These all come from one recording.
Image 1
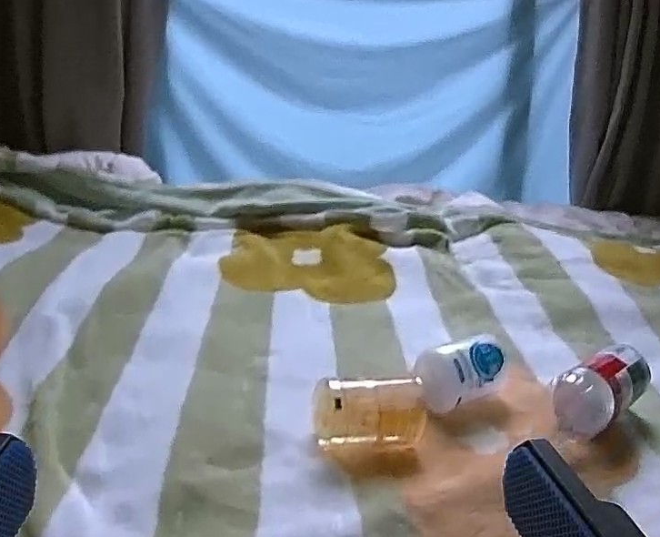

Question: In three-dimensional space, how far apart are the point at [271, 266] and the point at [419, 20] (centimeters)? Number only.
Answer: 81.4

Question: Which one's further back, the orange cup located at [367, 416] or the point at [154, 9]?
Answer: point at [154, 9]

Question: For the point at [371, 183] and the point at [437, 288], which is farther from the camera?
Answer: point at [371, 183]

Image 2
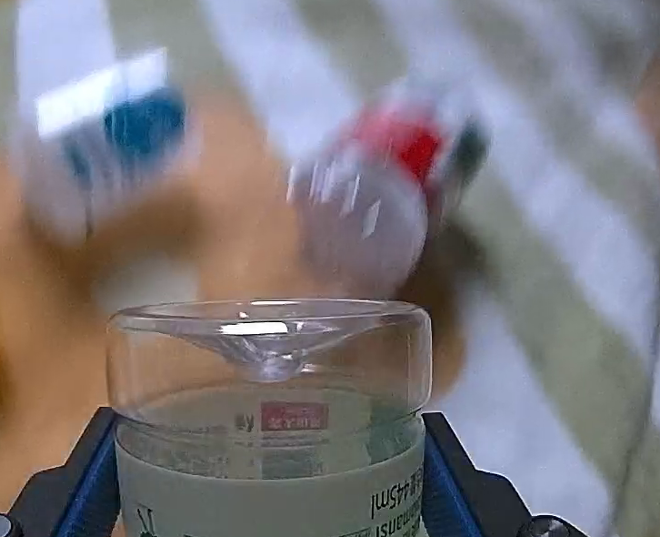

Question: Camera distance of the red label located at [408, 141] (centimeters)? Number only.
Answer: 24.1

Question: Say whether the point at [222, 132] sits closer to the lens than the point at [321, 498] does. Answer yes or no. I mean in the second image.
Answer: No

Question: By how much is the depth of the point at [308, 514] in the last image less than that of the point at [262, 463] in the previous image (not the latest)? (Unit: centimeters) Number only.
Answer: 32.5

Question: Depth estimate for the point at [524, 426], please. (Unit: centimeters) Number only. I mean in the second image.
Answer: 25.2

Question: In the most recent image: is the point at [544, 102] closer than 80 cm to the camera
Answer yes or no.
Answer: Yes

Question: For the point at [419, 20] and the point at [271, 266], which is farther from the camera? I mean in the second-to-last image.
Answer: point at [419, 20]

